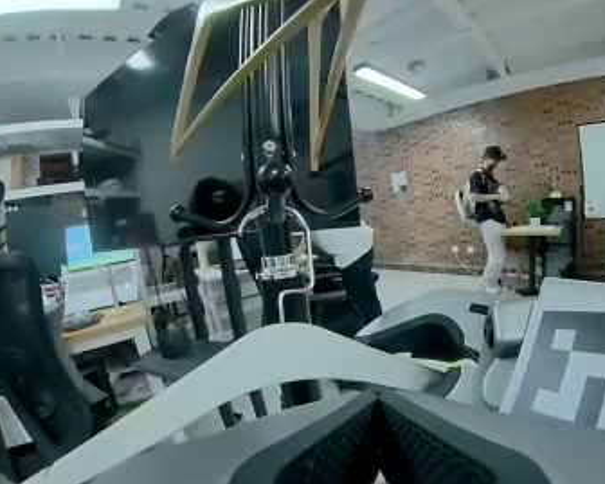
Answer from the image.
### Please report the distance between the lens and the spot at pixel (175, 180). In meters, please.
0.75m

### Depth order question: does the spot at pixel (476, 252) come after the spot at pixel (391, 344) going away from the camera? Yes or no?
yes

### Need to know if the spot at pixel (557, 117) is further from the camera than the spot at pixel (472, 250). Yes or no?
no

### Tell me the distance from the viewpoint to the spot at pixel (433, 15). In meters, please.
1.96m

